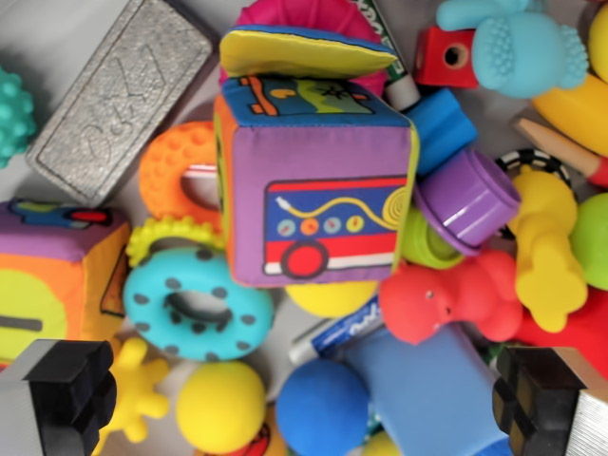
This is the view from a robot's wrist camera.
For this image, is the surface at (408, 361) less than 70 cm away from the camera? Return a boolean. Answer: true
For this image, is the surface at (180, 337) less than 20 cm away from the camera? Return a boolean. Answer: false
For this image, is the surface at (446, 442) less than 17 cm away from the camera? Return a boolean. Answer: false
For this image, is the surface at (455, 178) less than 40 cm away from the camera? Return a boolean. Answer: true
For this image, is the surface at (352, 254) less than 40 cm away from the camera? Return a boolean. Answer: true
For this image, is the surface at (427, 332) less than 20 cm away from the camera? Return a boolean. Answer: false
